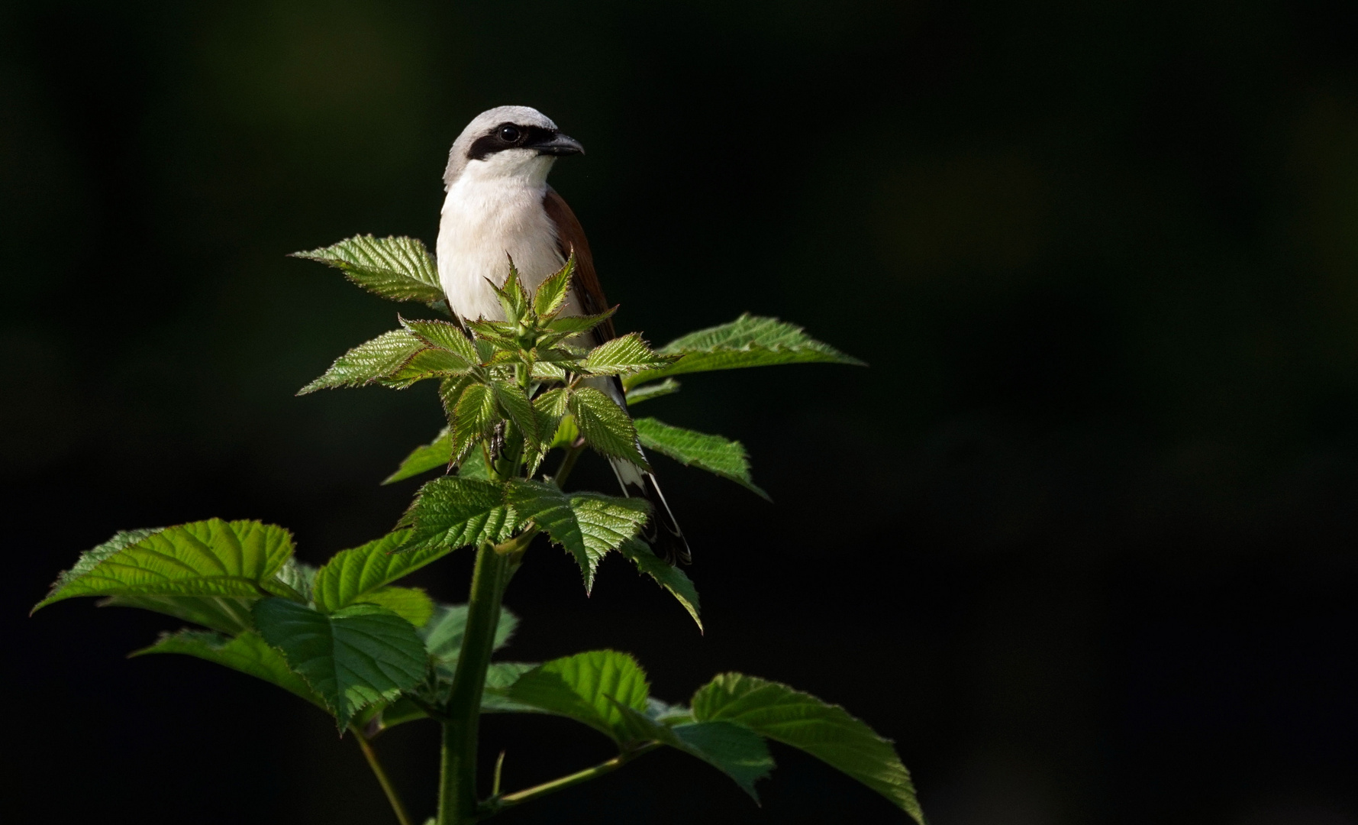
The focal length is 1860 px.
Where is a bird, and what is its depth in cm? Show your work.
Location: (537, 249)
Opposite edges: (472, 123), (671, 563)
Span in pixels = √((671 - 472)² + (563 - 123)²) = 483 px
Physical span ≈ 17.4 cm
Depth = focal length × physical span / span in pixels = 1860 × 17.4 / 483 = 67.0 cm
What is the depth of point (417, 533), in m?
0.437
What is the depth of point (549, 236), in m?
0.672
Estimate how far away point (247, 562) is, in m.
0.470
